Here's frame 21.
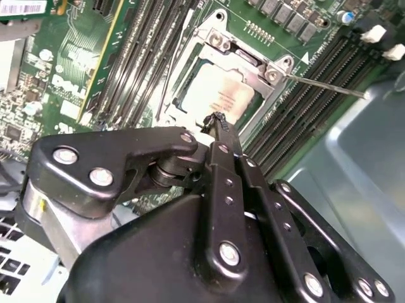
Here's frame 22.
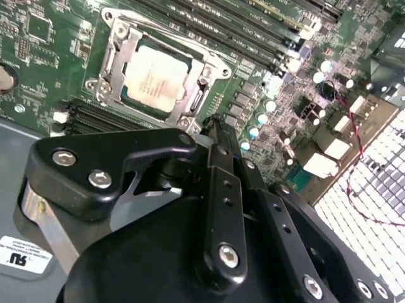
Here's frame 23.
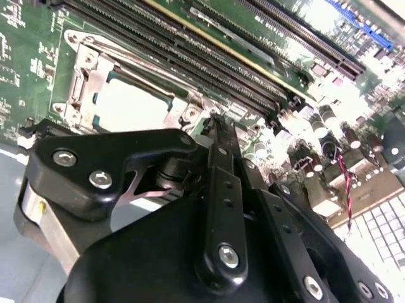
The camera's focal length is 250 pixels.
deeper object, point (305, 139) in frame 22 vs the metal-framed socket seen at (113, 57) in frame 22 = point (305, 139) in frame 22
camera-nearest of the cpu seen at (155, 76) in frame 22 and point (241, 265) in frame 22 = point (241, 265) in frame 22
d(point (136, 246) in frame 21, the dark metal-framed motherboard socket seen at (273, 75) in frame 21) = 15 centimetres
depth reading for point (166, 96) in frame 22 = 20 centimetres
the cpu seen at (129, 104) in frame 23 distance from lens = 16 centimetres
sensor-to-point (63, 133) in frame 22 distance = 21 centimetres
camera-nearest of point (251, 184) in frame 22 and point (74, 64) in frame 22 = point (251, 184) in frame 22
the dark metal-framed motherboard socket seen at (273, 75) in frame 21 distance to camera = 18 centimetres
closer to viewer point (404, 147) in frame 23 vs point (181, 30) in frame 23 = point (181, 30) in frame 23
